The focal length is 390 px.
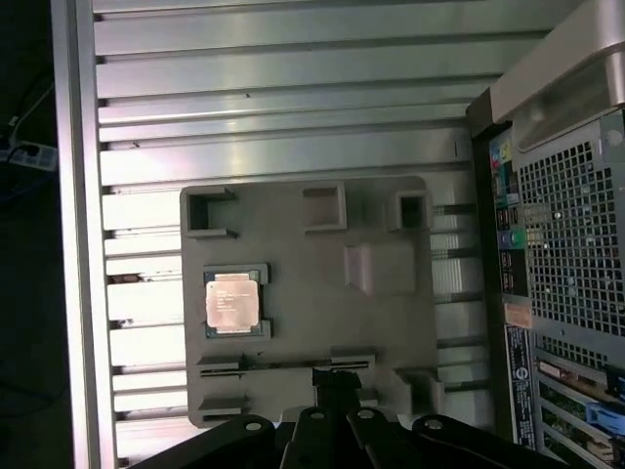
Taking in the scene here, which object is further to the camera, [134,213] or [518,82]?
[134,213]

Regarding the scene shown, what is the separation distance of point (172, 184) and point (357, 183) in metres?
0.17

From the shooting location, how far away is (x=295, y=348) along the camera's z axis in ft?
1.10

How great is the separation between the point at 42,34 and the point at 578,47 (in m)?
1.47

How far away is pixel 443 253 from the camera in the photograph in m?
0.35

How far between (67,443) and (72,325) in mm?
1083

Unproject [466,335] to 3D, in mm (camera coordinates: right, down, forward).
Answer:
(139, 85, 344)

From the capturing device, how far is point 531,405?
1.068 feet

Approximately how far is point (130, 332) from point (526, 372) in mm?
343

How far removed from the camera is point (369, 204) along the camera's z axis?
341 millimetres

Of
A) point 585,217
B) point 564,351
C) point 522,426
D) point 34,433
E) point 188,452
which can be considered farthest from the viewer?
point 34,433

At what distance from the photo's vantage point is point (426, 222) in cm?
30.7

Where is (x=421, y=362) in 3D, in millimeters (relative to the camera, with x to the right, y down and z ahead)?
(96, 106, 337)

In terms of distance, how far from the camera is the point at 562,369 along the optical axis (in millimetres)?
268

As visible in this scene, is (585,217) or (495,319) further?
(495,319)

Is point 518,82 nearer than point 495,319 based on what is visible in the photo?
Yes

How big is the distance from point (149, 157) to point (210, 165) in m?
0.06

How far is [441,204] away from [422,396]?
0.543 ft

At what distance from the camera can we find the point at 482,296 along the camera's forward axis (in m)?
0.33

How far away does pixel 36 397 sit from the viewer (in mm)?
1127

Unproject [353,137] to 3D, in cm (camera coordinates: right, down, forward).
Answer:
(3.8, -9.3, 34.9)

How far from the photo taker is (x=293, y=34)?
352 mm

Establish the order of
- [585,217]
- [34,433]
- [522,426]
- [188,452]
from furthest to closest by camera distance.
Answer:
[34,433], [522,426], [585,217], [188,452]
